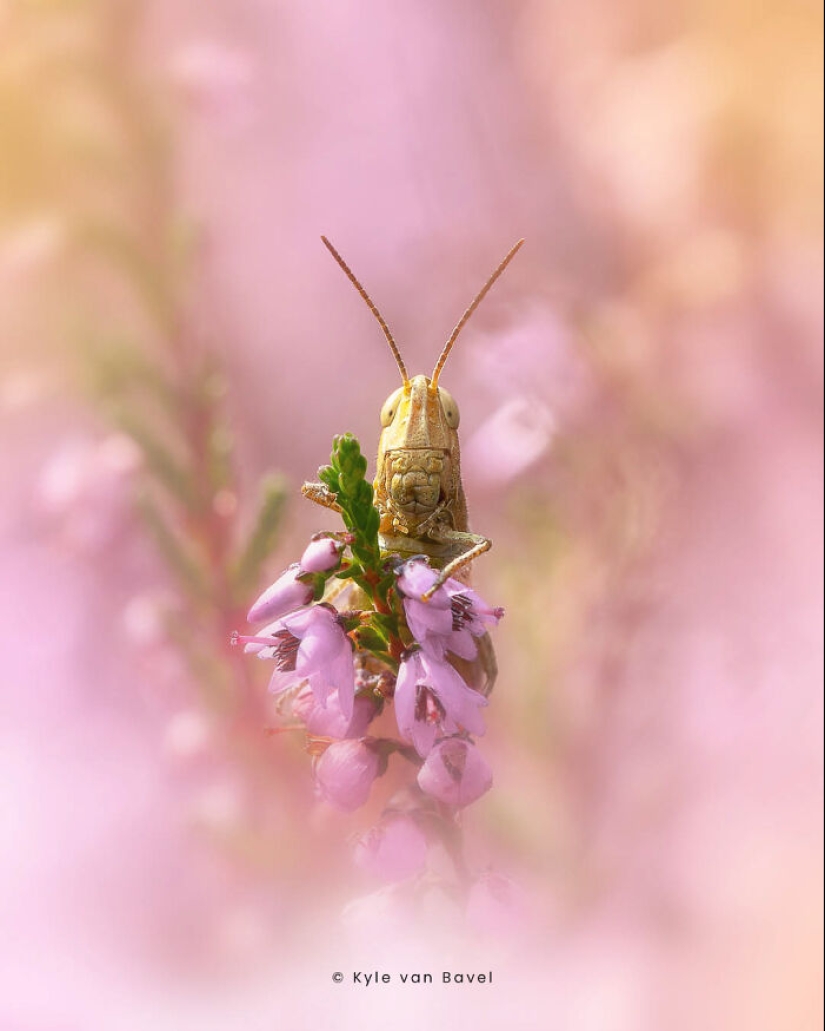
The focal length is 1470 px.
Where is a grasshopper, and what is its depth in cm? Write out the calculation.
Position in the image: (423, 468)
Edge pixels: (324, 236), (485, 691)
Apparent span = √((485 − 324)² + (691 − 236)²) = 483 px
Physical span ≈ 2.2 cm
Distance from the camera = focal length × physical span / apparent span = 1470 × 2.2 / 483 = 6.7 cm
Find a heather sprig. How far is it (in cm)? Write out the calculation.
Position in the image: (378, 665)
Edge pixels: (335, 439), (459, 878)
Apparent span = √((459 − 335)² + (878 − 439)²) = 456 px
Physical span ≈ 1.9 cm
Distance from the camera = focal length × physical span / apparent span = 1470 × 1.9 / 456 = 6.1 cm
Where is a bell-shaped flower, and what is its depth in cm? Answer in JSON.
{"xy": [308, 654], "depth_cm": 6.0}
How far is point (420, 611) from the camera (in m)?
0.061
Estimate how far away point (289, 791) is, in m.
0.088
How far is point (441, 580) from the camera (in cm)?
6.1
